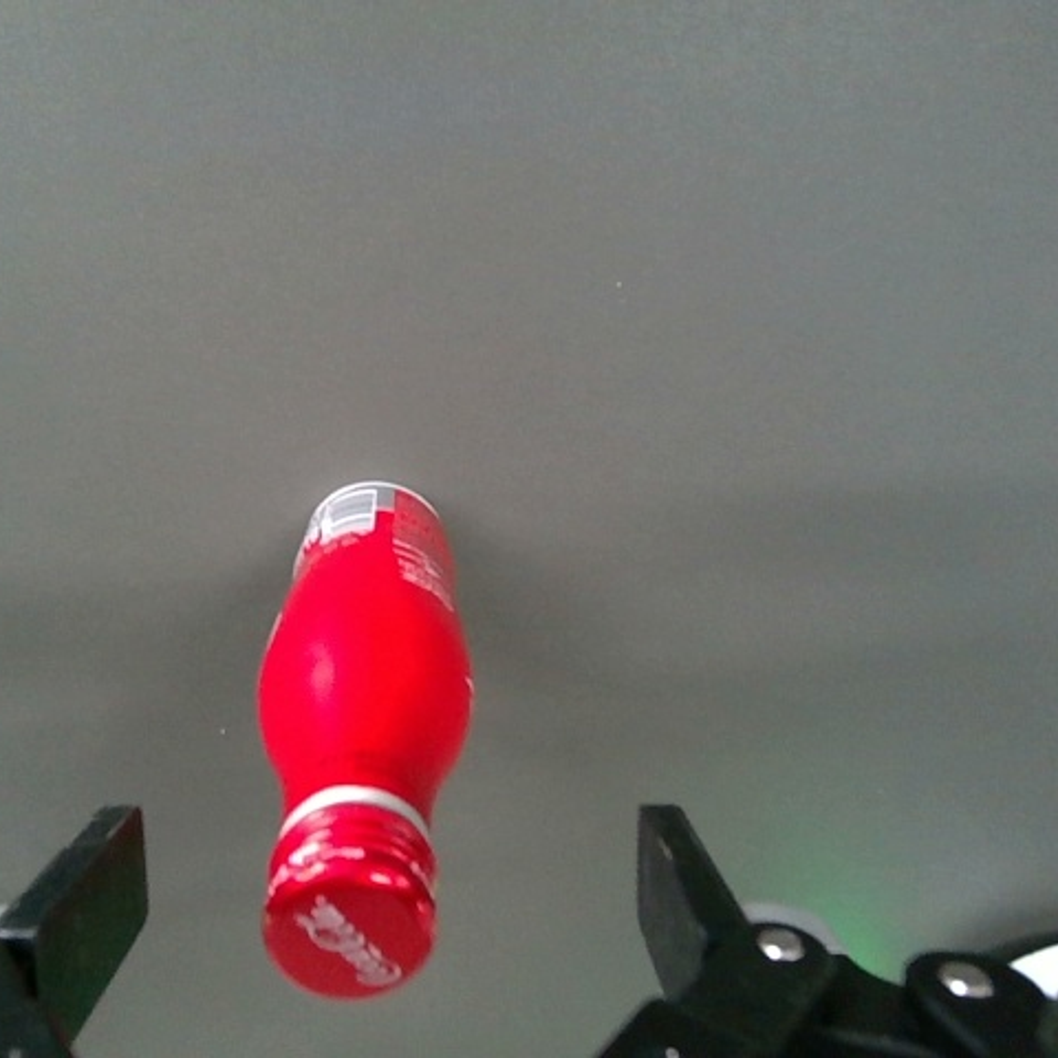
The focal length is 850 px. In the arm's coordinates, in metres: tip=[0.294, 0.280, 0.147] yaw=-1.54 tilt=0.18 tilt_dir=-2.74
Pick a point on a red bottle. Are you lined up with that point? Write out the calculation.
Red bottle: at (364, 682)
Spot straight below the gripper: (382, 822)
Error right in the image ≈ -0.003 m
Error up in the image ≈ 0.013 m
Image right, in the arm's axes = (cos(yaw), sin(yaw)) = (cos(-1.54), sin(-1.54)) = (0.031, -1.000)
Image up, in the arm's axes = (-sin(yaw), cos(yaw)) = (1.000, 0.031)
Move = error right · image right + error up · image up = -0.003 · (0.031, -1.000) + 0.013 · (1.000, 0.031) = (0.013, 0.003) m
Goal = tip + move = (0.294, 0.280) + (0.013, 0.003) = (0.307, 0.283) m
Distance to move = √(0.013² + 0.003²) = 0.013 m
Lined up (within 0.02 m)? 0.013 < 0.02, so yes
